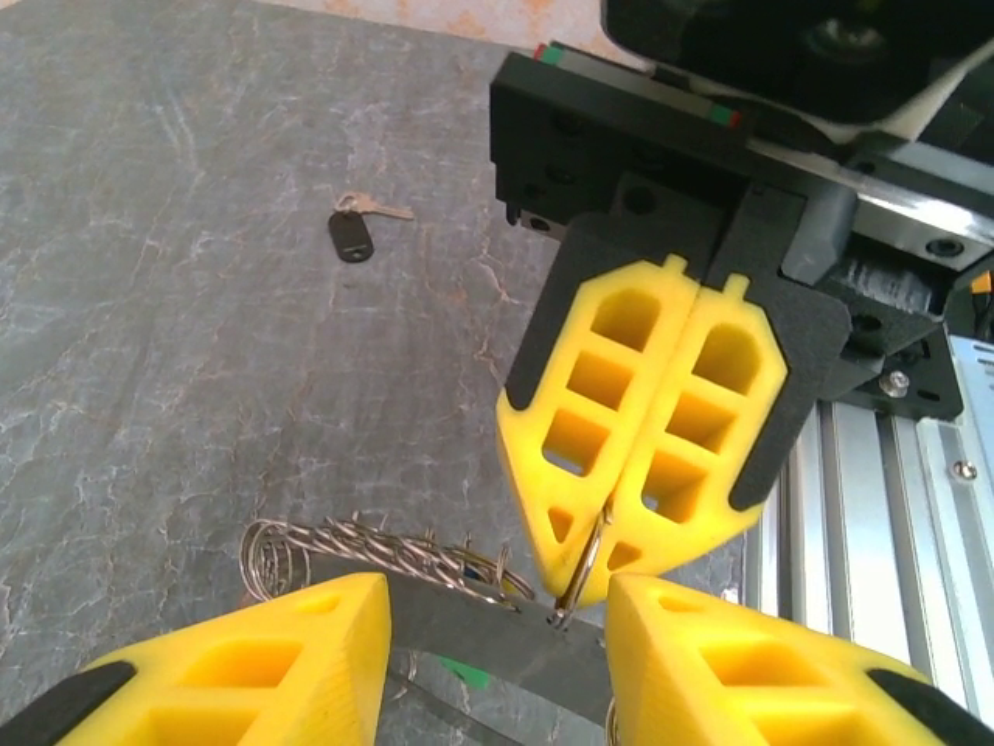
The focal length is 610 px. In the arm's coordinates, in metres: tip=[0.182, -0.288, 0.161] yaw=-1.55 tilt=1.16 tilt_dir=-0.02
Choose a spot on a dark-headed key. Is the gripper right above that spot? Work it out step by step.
Dark-headed key: pixel (353, 237)
Spot straight below the gripper: below the picture
Offset right in the picture ≈ -0.079 m
Offset up in the picture ≈ 0.279 m
Picture right, in the arm's axes = (cos(yaw), sin(yaw)) = (cos(-1.55), sin(-1.55)) = (0.021, -1.000)
Picture up, in the arm's axes = (-sin(yaw), cos(yaw)) = (1.000, 0.021)
Move = offset right × picture right + offset up × picture up = -0.079 × (0.021, -1.000) + 0.279 × (1.000, 0.021) = (0.277, 0.085) m
Goal = tip + move = (0.182, -0.288) + (0.277, 0.085) = (0.459, -0.203) m
Distance to move = √(0.277² + 0.085²) = 0.290 m
Lined up (within 0.02 m)? 0.290 ≥ 0.02, so no
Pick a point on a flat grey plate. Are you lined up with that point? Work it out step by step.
Flat grey plate: pixel (474, 630)
Spot straight below the gripper: below the picture
Offset right in the picture ≈ -0.003 m
Offset up in the picture ≈ 0.009 m
Picture right, in the arm's axes = (cos(yaw), sin(yaw)) = (cos(-1.55), sin(-1.55)) = (0.021, -1.000)
Picture up, in the arm's axes = (-sin(yaw), cos(yaw)) = (1.000, 0.021)
Move = offset right × picture right + offset up × picture up = -0.003 × (0.021, -1.000) + 0.009 × (1.000, 0.021) = (0.009, 0.003) m
Goal = tip + move = (0.182, -0.288) + (0.009, 0.003) = (0.191, -0.285) m
Distance to move = √(0.009² + 0.003²) = 0.009 m
Lined up (within 0.02 m)? 0.009 < 0.02, so yes
